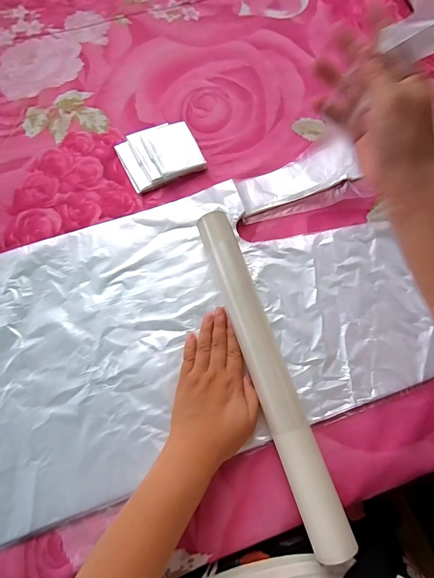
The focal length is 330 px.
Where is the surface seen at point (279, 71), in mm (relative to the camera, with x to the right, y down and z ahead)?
(94, -330, 502)

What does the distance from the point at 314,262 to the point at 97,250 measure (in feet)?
0.89

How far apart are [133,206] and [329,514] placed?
40.4cm

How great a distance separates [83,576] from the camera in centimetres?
25.0

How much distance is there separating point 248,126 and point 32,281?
35.8 centimetres

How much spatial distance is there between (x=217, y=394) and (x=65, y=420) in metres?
0.17

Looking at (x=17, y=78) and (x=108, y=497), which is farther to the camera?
(x=17, y=78)

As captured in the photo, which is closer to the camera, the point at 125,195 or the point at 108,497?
the point at 108,497

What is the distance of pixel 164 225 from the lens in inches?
16.72

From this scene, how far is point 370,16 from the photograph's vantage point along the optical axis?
0.53m

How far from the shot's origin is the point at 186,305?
1.293 feet

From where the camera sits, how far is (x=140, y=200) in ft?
1.45

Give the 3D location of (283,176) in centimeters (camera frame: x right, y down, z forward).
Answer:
(8.7, -14.7, 43.3)

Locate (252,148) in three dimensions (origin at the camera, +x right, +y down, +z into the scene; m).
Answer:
(0.050, -0.197, 0.463)

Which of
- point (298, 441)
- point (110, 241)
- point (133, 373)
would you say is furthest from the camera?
point (110, 241)

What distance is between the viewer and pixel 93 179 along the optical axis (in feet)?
1.49

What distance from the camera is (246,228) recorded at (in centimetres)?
42.6

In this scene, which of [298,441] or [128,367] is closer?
[298,441]

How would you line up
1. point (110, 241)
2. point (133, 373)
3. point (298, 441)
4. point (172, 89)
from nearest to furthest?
point (298, 441), point (133, 373), point (110, 241), point (172, 89)

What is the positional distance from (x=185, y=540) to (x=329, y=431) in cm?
17.9

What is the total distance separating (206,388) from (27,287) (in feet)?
0.82

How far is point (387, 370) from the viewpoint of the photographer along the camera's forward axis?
36.4 centimetres

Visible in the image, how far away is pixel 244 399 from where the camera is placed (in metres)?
0.34
